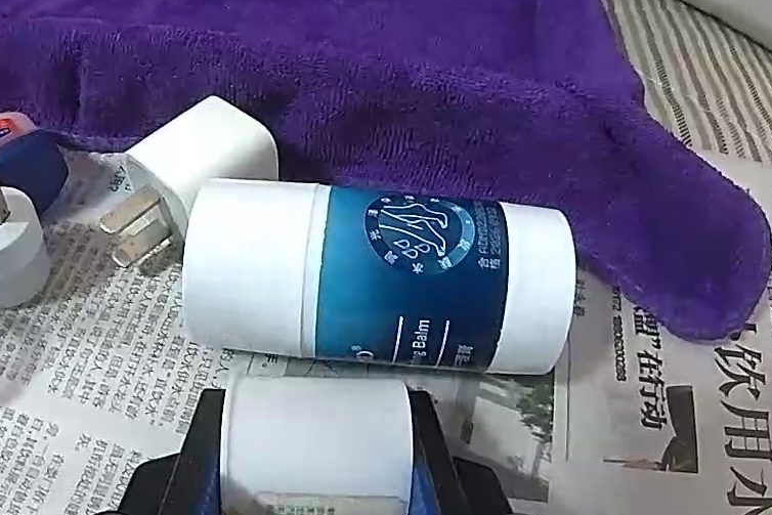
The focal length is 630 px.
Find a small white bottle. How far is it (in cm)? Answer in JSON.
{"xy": [316, 455], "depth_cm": 9.7}
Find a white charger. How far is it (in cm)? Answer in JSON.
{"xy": [189, 158], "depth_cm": 14.2}
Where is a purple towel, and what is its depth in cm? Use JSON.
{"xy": [221, 5], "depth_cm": 22.8}
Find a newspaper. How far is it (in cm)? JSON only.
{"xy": [763, 476], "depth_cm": 11.2}
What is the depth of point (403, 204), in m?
0.121
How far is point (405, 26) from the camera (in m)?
0.218
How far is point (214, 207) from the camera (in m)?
0.120
